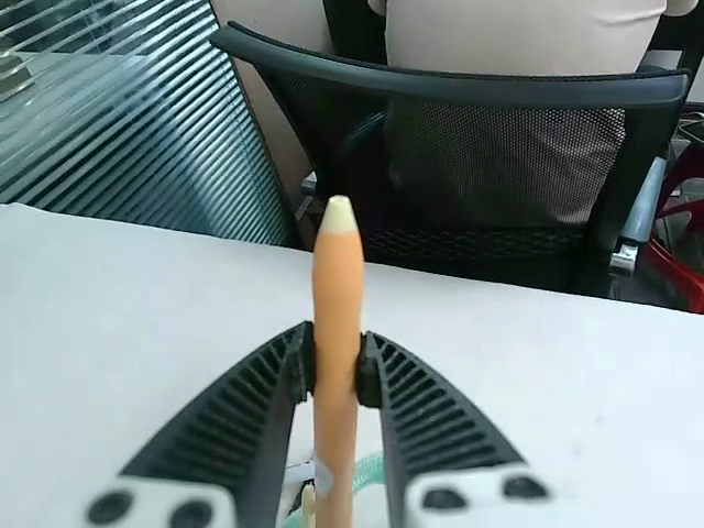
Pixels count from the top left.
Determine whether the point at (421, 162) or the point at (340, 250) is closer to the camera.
The point at (340, 250)
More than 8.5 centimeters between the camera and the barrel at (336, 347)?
Yep
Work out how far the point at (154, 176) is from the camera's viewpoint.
Approximately 91 centimeters
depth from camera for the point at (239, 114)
Approximately 108 centimeters
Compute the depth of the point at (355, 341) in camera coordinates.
Approximately 13 centimeters
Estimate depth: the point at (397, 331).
Approximately 46 centimeters
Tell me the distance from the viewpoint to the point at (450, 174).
Approximately 64 centimeters
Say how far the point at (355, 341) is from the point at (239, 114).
Approximately 104 centimeters
